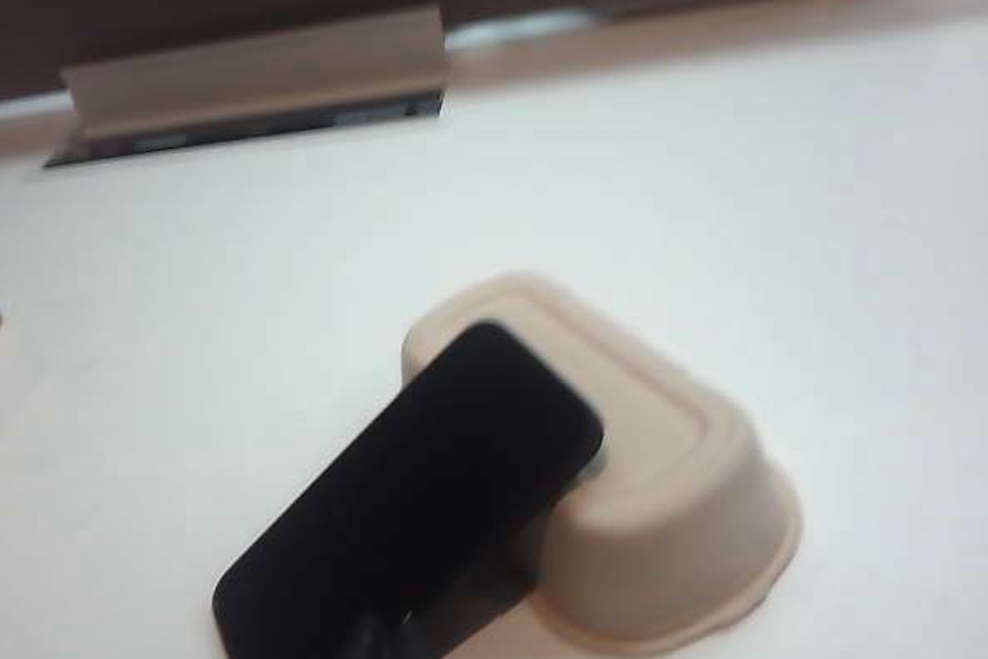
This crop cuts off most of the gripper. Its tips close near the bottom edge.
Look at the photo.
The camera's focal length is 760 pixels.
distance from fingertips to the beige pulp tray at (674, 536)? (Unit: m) around 0.175 m
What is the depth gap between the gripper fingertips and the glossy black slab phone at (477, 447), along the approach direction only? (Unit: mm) around 153 mm
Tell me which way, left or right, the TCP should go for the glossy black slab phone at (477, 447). right
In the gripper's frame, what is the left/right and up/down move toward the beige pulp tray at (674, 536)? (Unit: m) right 0.076 m, down 0.100 m
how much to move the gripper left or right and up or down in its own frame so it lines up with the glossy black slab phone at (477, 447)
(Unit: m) right 0.011 m, down 0.089 m
